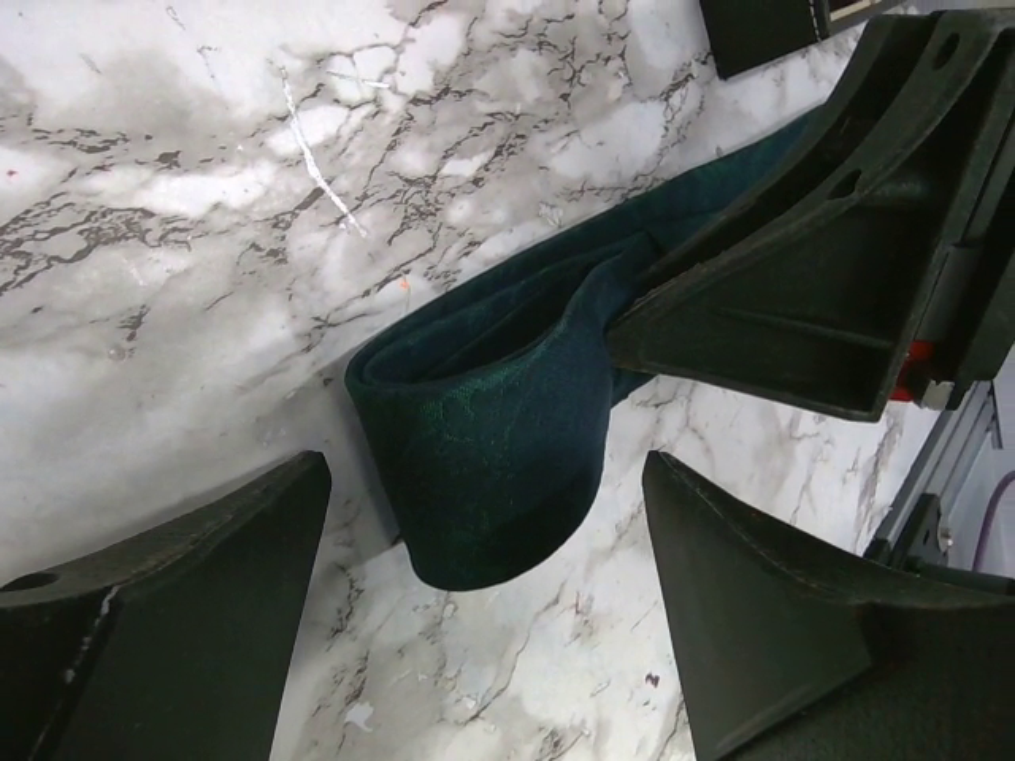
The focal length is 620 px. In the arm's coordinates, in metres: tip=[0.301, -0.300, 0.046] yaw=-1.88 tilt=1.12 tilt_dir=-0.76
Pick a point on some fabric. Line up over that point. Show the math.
Fabric: pixel (484, 395)
Where the gripper would land: (484, 466)
Error right in the image ≈ -0.012 m
Error up in the image ≈ 0.016 m
Image right, in the arm's axes = (cos(yaw), sin(yaw)) = (cos(-1.88), sin(-1.88)) = (-0.304, -0.953)
Image up, in the arm's axes = (-sin(yaw), cos(yaw)) = (0.953, -0.304)
Move = error right × image right + error up × image up = -0.012 × (-0.304, -0.953) + 0.016 × (0.953, -0.304) = (0.019, 0.007) m
Target = tip + move = (0.301, -0.300) + (0.019, 0.007) = (0.320, -0.293) m
Distance to move = √(0.019² + 0.007²) = 0.02025 m
Lined up to begin with (within 0.02 m)? 0.02025 ≥ 0.02, so no
